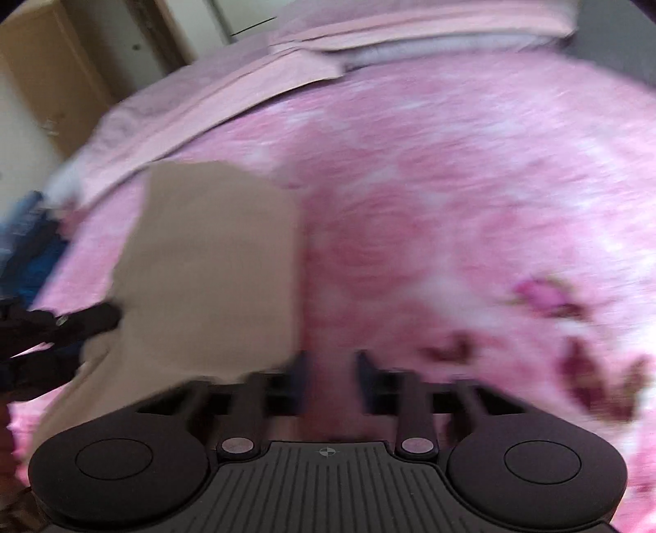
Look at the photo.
In this picture, how far from the camera is the pink floral bedspread @ [451, 197]?
A. 124 millimetres
B. 64 millimetres
C. 33 millimetres
D. 241 millimetres
D
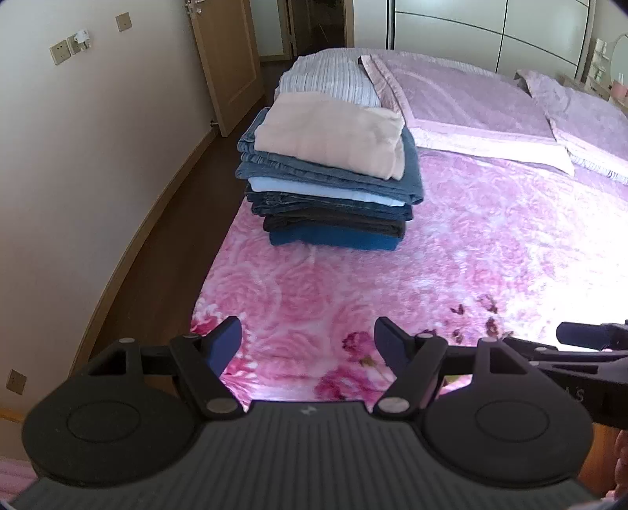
In this picture, how far from the camera is the lilac pillow @ [463, 102]?
A. 732 millimetres
B. 399 millimetres
A
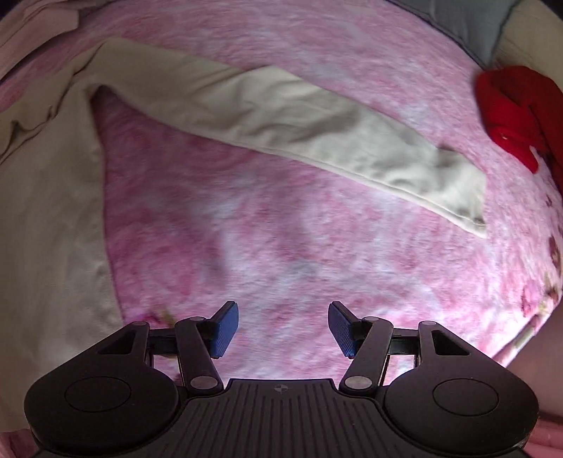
In this picture, how far from the camera is the surface at [287, 450]?
A. 65 millimetres
B. 37 millimetres
C. 115 millimetres
B
